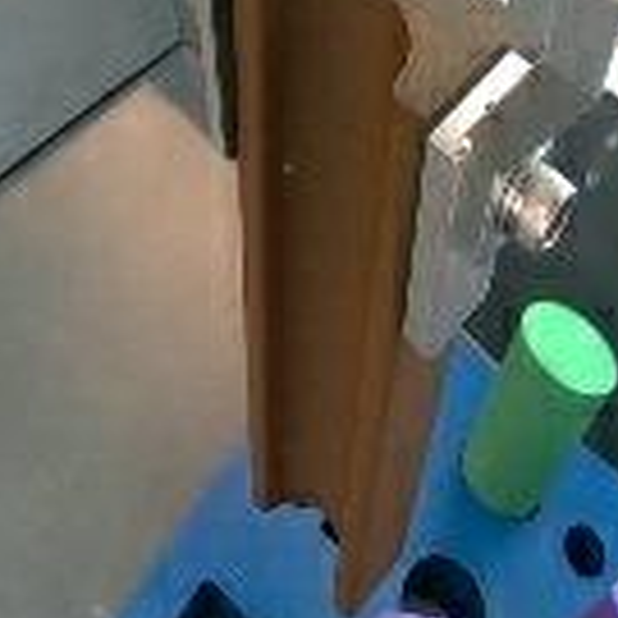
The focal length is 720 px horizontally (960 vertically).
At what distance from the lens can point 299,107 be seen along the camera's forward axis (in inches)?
5.90

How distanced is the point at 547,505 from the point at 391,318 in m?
0.272

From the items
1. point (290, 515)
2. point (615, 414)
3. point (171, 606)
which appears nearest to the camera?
point (171, 606)

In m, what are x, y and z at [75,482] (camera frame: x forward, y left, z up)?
(0.414, 0.136, -0.077)

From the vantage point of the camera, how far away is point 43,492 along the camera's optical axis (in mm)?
410

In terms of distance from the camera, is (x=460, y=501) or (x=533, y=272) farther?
(x=533, y=272)

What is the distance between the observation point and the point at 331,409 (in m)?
0.199

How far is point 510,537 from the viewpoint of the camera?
0.370 m

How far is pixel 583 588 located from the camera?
1.184 ft

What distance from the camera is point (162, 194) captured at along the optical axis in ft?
1.680

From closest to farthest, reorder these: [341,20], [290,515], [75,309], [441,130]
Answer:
1. [441,130]
2. [341,20]
3. [290,515]
4. [75,309]

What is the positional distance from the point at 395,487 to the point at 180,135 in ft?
1.267

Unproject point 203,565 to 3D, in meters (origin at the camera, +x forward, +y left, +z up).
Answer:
(0.349, 0.052, -0.095)

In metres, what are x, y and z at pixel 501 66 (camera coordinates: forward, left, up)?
(0.114, -0.030, 0.029)

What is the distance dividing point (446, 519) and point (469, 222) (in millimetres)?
275

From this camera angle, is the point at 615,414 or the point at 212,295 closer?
the point at 615,414

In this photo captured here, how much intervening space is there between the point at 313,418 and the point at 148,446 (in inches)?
9.67

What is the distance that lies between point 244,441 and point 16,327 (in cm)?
17.7

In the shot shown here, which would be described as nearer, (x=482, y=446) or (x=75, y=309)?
(x=482, y=446)

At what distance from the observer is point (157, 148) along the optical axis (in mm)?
530

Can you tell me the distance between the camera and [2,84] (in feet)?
1.644

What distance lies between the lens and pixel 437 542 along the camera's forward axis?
0.365 m

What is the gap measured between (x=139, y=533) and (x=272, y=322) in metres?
0.254
